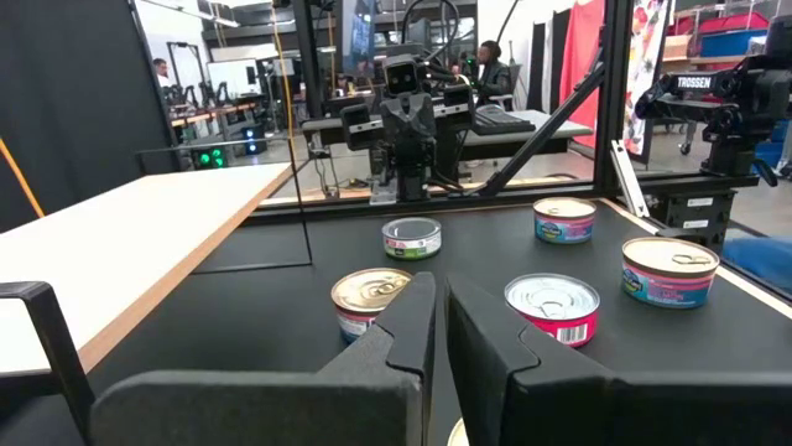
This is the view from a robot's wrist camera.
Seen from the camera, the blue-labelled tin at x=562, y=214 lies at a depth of 59 cm.
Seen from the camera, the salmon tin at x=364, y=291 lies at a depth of 41 cm.
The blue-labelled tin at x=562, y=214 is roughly 8 cm across.
